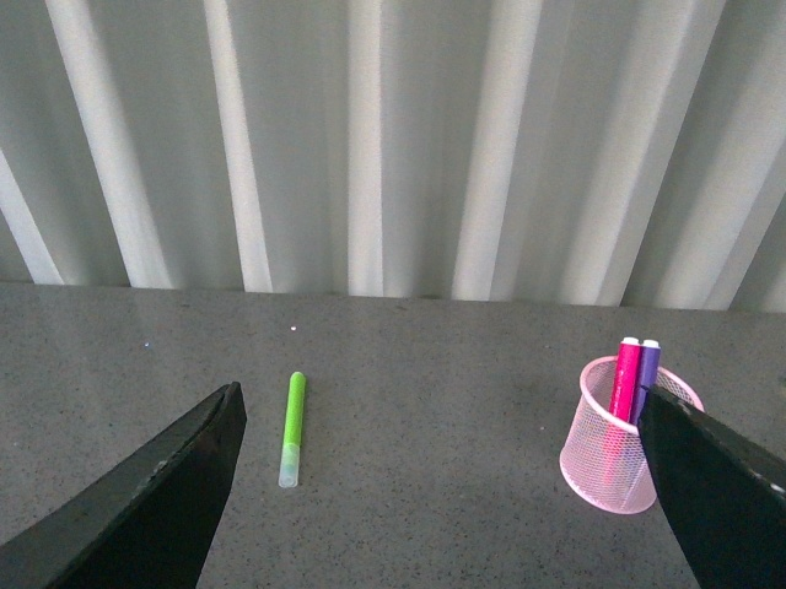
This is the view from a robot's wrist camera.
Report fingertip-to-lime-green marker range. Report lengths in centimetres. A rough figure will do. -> 36
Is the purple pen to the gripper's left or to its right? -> right
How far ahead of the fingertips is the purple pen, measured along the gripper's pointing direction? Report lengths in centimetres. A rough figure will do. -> 21
